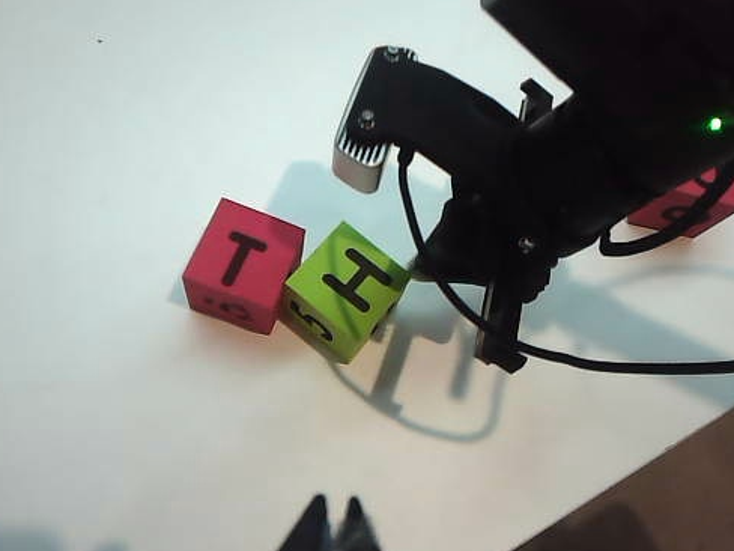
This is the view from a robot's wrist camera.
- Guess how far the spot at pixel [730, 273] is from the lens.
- 18.5 in.
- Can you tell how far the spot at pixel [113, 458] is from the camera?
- 14.8 in.
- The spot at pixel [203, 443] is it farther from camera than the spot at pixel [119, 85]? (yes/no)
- No.
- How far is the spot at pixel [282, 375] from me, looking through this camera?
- 15.8 in.
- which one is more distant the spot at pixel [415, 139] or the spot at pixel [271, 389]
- The spot at pixel [271, 389].
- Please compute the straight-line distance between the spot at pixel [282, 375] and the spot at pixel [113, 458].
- 3.8 in.
